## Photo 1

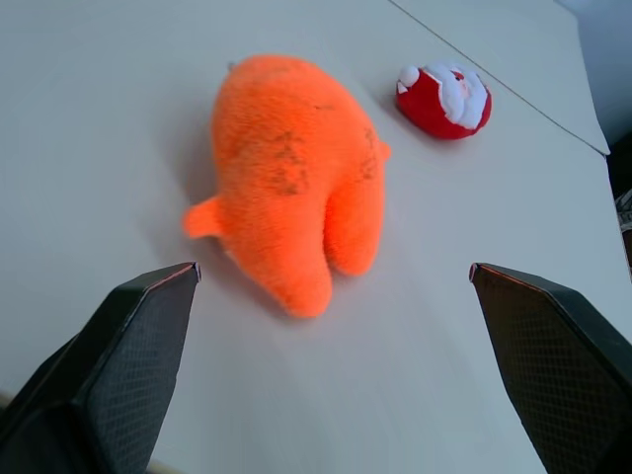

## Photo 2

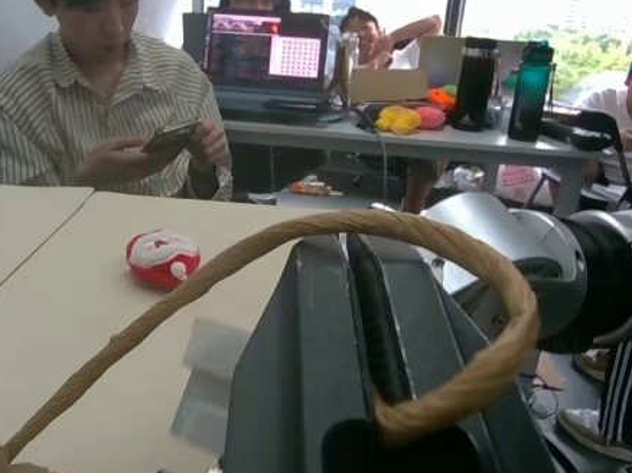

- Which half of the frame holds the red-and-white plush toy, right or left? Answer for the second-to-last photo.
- right
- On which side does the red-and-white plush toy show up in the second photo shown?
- left
